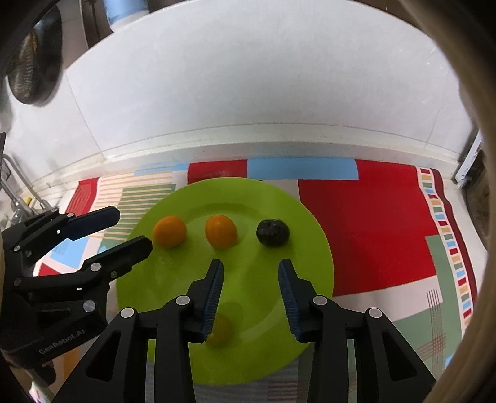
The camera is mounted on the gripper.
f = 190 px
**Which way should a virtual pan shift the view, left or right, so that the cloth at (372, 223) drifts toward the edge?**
Left.

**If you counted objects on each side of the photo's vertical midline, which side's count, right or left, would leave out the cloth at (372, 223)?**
Left.

